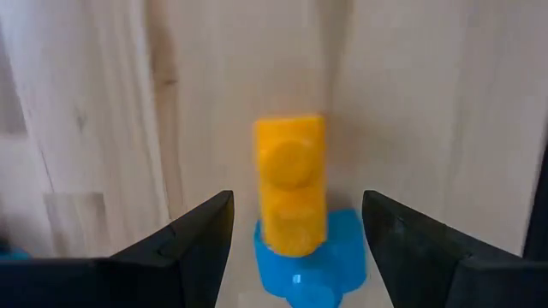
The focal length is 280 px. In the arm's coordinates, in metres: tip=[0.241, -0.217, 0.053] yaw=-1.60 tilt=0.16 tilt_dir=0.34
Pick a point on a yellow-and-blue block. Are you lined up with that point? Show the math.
Yellow-and-blue block: pixel (295, 201)
Spot straight below the gripper: (300, 190)
Error right in the picture ≈ -0.002 m
Error up in the picture ≈ -0.005 m
Picture right, in the arm's axes = (cos(yaw), sin(yaw)) = (cos(-1.60), sin(-1.60)) = (-0.029, -1.000)
Picture up, in the arm's axes = (-sin(yaw), cos(yaw)) = (1.000, -0.029)
Move = error right × picture right + error up × picture up = -0.002 × (-0.029, -1.000) + (-0.005) × (1.000, -0.029) = (-0.005, 0.002) m
Goal = tip + move = (0.241, -0.217) + (-0.005, 0.002) = (0.236, -0.215) m
Distance to move = √((-0.005)² + 0.002²) = 0.005 m
Lined up (within 0.02 m)? 0.005 < 0.02, so yes
